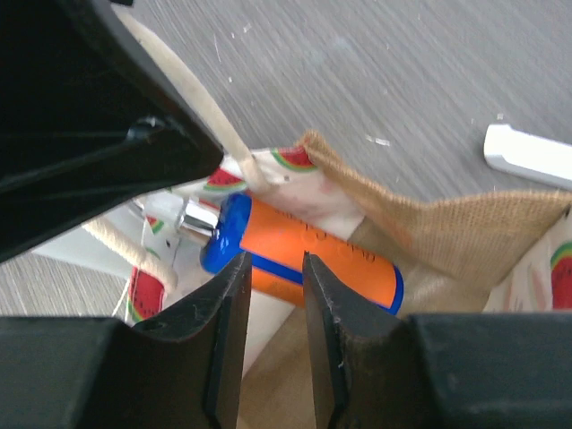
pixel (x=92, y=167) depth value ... 8 cm
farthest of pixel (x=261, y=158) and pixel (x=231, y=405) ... Pixel (x=261, y=158)
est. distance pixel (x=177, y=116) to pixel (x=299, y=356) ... 24 cm
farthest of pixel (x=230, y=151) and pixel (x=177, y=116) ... Pixel (x=230, y=151)
